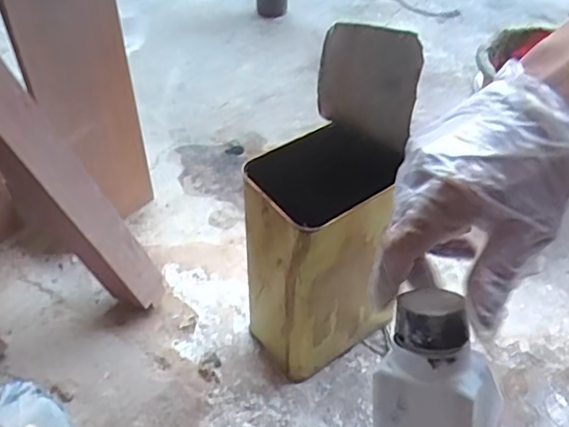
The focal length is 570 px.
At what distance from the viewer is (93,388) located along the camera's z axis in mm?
622

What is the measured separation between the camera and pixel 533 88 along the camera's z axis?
0.305 metres

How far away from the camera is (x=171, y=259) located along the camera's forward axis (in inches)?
29.96

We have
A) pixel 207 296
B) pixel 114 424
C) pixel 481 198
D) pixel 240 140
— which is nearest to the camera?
pixel 481 198

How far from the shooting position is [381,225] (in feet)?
1.746

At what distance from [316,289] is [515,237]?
252mm

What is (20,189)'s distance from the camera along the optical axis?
1.914 ft

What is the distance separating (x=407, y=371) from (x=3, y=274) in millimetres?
613

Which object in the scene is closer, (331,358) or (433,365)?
(433,365)

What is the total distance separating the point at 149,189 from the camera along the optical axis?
0.864 metres

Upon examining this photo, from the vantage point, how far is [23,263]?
0.756 metres

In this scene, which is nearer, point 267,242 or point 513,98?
point 513,98

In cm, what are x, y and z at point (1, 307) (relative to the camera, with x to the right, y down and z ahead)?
(-34.9, 11.7, 70.1)

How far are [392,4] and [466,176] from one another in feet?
3.414

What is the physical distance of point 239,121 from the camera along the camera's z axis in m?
0.954

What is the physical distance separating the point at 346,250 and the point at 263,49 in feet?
2.178

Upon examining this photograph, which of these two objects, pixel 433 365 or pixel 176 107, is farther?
pixel 176 107

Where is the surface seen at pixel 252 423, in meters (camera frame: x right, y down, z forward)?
(-0.035, 0.227, 0.612)

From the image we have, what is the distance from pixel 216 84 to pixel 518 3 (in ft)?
2.323

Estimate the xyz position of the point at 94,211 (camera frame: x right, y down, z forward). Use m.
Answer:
(-0.203, -0.002, 0.605)

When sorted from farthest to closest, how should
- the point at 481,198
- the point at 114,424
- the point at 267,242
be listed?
the point at 114,424 > the point at 267,242 > the point at 481,198

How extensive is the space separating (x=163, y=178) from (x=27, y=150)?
0.347 m

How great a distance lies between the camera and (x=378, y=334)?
68.8 centimetres
